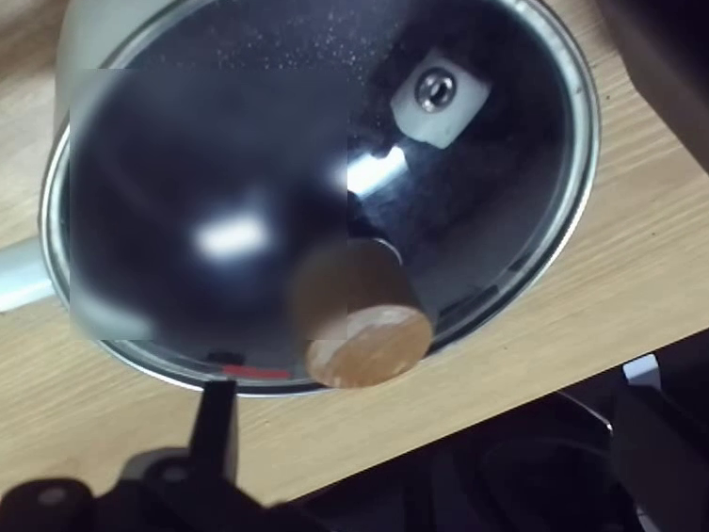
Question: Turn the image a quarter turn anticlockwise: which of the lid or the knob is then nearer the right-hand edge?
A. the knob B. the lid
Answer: A

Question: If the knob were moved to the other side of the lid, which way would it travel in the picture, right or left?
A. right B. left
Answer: A

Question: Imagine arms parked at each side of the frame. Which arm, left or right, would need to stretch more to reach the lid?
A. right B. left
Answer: B

